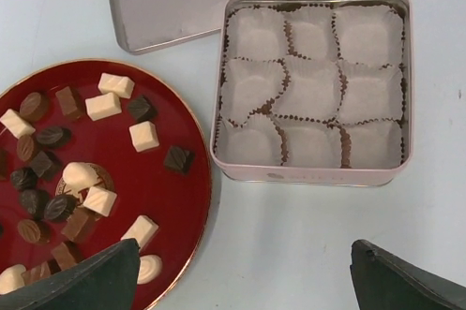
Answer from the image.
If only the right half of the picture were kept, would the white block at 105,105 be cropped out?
yes
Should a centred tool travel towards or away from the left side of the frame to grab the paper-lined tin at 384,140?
away from
